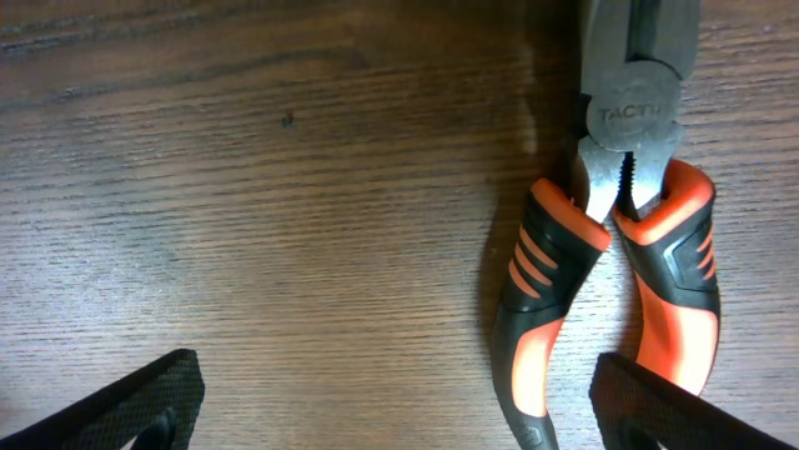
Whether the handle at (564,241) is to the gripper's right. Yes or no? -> Yes
